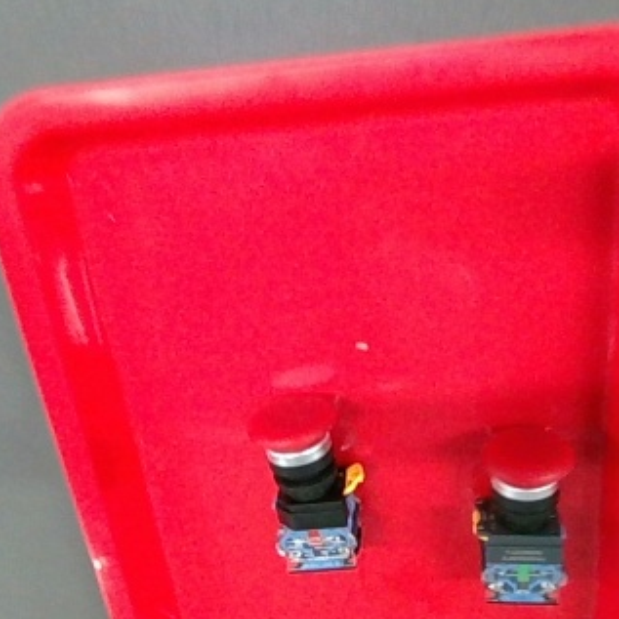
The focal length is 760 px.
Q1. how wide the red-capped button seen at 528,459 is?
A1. I'd estimate 3.8 cm.

